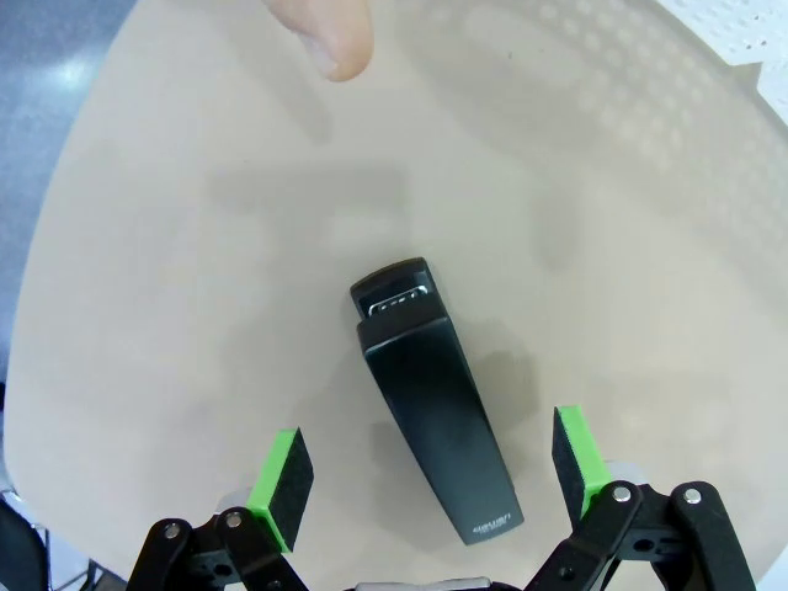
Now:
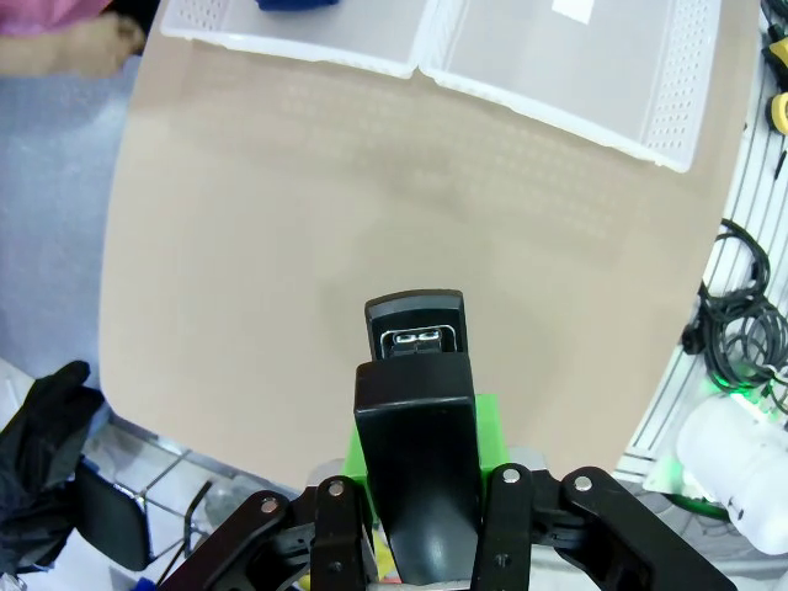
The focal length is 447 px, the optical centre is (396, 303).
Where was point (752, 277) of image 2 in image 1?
out of view
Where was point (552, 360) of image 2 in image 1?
[760, 491]
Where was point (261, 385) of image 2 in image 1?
[354, 540]
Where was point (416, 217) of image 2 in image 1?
[712, 279]
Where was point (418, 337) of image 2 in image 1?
moved
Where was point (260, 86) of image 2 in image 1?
out of view
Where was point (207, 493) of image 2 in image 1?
hidden
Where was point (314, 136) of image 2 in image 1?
[599, 83]
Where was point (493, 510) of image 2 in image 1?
on the gripper
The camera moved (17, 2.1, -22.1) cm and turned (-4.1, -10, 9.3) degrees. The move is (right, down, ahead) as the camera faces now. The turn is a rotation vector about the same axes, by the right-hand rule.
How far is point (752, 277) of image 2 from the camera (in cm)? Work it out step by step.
In image 1: out of view, so can't triangulate
Depth by eye ≈ 48.7 cm
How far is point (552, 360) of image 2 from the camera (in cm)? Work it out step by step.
In image 1: (760, 491)
Lens distortion: too large to triangulate
Depth by eye ≈ 40.2 cm
